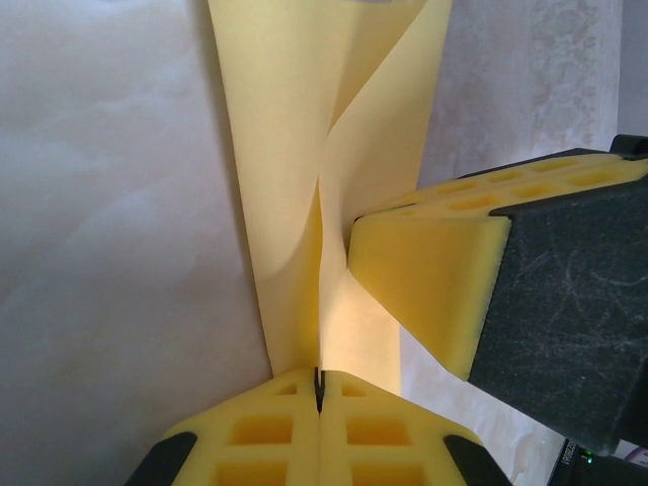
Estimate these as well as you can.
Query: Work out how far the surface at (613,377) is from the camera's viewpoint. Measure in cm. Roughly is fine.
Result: 7 centimetres from the camera.
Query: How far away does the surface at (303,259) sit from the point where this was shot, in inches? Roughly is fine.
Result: It's roughly 4 inches from the lens.
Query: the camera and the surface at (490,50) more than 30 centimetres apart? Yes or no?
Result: no
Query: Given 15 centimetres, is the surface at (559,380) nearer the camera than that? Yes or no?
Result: yes
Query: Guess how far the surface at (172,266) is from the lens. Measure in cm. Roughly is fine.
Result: It's 7 centimetres away.
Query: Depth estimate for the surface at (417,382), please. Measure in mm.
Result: 141 millimetres from the camera.
